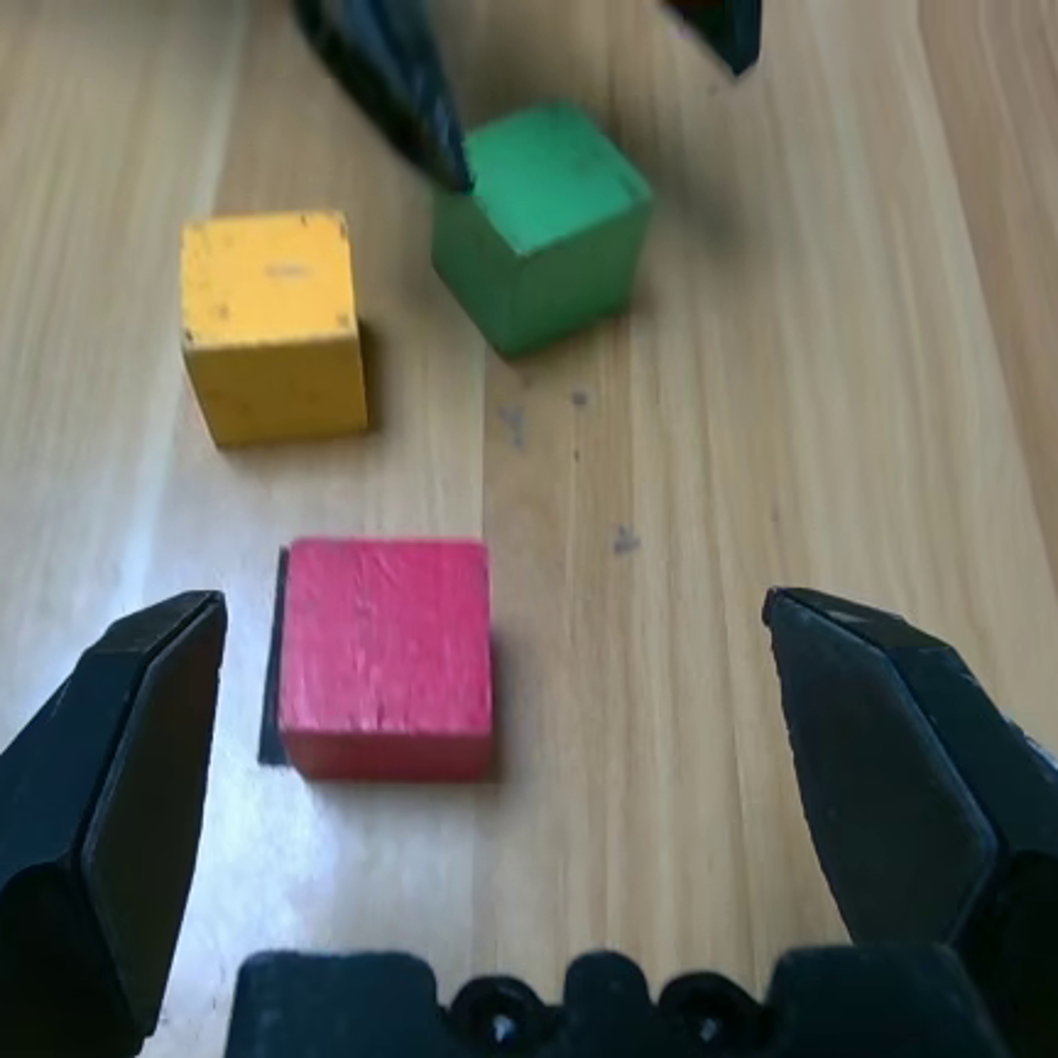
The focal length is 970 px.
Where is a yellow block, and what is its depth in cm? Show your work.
Location: (270, 329)
Opposite edges: (260, 217), (281, 439)
Apparent size = √((281 − 260)² + (439 − 217)²) = 223 px
Actual size ≈ 5.2 cm
Distance = focal length × actual size ÷ apparent size = 970 × 5.2 ÷ 223 = 22.6 cm
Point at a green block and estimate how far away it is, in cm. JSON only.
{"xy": [537, 251], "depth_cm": 22.0}
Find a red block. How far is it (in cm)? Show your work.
Location: (385, 662)
Opposite edges: (282, 660), (491, 660)
Apparent size = 491 − 282 = 209 px
Actual size ≈ 3.8 cm
Distance = focal length × actual size ÷ apparent size = 970 × 3.8 ÷ 209 = 17.6 cm
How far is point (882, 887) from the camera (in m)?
0.092
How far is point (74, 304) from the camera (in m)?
0.261
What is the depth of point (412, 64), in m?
0.183
